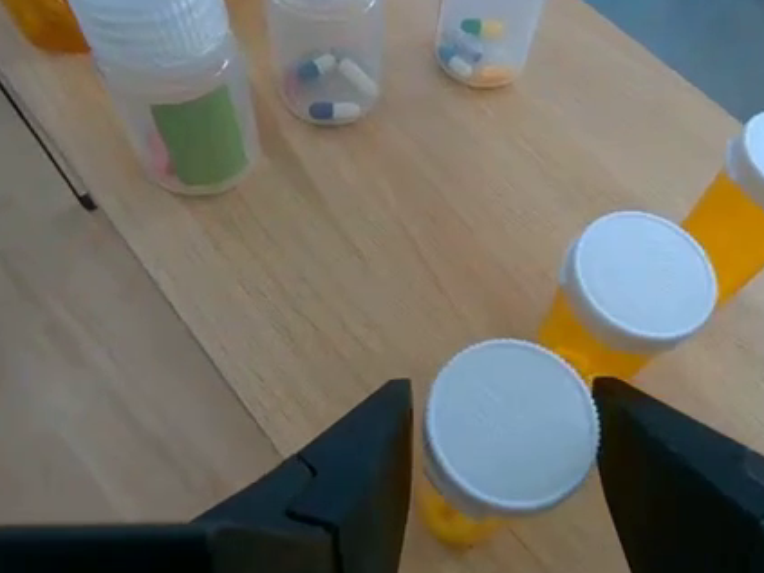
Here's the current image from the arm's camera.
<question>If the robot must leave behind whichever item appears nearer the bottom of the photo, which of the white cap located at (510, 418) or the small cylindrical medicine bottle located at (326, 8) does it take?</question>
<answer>The small cylindrical medicine bottle</answer>
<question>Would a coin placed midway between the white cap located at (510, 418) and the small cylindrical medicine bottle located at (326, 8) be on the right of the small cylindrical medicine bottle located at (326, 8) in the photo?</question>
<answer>Yes</answer>
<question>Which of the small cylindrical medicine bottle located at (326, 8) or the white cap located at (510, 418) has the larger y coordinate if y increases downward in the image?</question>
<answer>The white cap</answer>
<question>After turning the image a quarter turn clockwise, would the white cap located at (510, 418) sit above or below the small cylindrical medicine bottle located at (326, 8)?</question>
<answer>Below</answer>
